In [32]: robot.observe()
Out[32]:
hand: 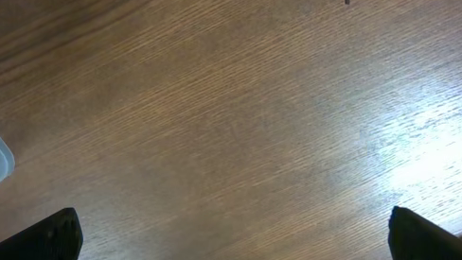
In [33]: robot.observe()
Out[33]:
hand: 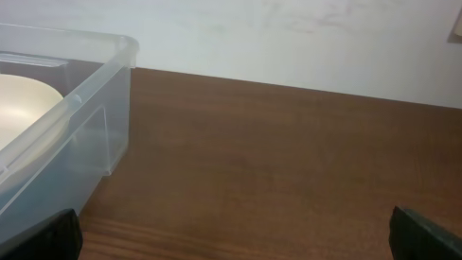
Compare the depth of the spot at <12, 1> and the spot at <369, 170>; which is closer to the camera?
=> the spot at <369, 170>
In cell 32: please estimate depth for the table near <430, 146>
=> I'd estimate 271 millimetres.
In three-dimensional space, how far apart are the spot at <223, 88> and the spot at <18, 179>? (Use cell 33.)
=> Close to 432 millimetres.
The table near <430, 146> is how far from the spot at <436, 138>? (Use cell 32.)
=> My estimate is 9 millimetres.
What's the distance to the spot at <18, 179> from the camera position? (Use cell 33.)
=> Roughly 177 millimetres.
